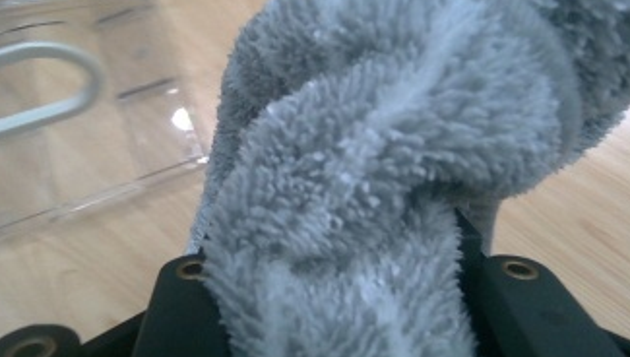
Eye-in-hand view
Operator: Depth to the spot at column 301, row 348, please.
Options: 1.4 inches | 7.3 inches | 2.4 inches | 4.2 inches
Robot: 2.4 inches
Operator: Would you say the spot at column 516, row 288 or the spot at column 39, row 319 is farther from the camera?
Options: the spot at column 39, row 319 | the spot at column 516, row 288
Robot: the spot at column 39, row 319
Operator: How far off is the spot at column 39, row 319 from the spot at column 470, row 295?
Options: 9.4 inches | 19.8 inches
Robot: 9.4 inches
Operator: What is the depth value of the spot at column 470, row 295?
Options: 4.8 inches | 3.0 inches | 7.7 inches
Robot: 3.0 inches
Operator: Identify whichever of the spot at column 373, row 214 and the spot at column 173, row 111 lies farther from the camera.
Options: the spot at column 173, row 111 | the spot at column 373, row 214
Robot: the spot at column 173, row 111
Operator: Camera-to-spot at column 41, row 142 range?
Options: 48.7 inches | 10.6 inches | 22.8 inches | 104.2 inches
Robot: 10.6 inches
